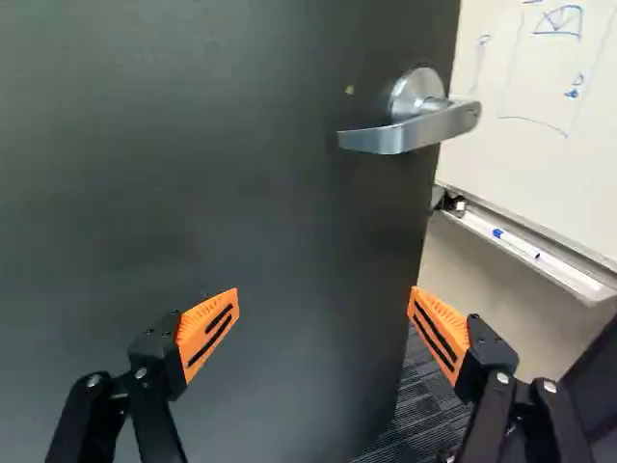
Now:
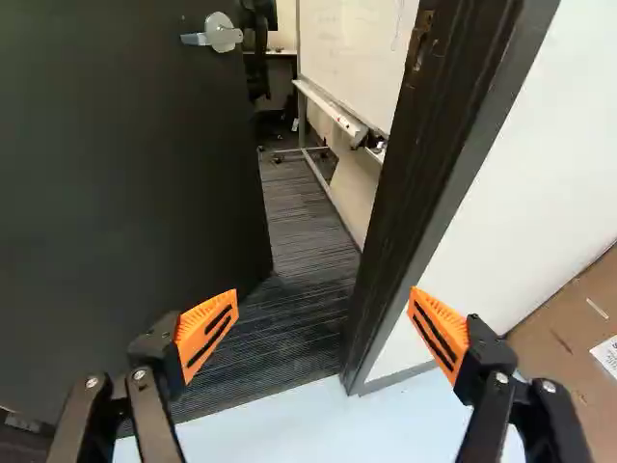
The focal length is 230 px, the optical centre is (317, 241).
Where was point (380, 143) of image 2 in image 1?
[462, 204]
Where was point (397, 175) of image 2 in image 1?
out of view
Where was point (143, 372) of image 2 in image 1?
on the gripper
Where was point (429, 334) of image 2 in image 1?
on the gripper
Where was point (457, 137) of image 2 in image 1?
out of view
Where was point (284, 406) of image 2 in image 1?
out of view
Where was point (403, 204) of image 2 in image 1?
out of view
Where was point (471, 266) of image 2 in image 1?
out of view
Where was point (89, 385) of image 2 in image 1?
on the gripper
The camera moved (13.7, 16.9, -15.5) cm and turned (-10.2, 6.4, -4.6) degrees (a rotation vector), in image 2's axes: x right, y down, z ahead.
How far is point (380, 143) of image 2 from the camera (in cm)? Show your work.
Same point in image 1: (462, 204)
Lens distortion: small
With the camera's turn undone = (462, 204) rotated by (10.2, -6.4, 4.6) degrees = (437, 175)
Disparity in x = 437 - 380 = 57 px
Pixels from centre = 437 - 317 = 120 px
Depth = (focal length * move right - pixels from centre * move ahead) / disparity = (230 * 13.7 - 120 * (-15.5)) / 57 = (3151 - (-1860)) / 57 = 5011 / 57 = 87.9 cm
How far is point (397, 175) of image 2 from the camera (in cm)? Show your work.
Same point in image 1: out of view, so can't triangulate
Depth: about 32.3 cm
